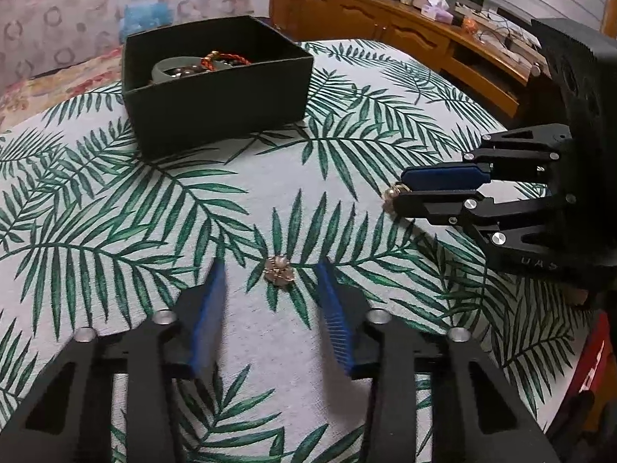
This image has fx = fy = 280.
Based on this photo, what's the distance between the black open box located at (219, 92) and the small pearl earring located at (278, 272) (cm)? 11.2
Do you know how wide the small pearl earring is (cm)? 1.4
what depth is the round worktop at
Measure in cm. 15.4
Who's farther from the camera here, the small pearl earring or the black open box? black open box
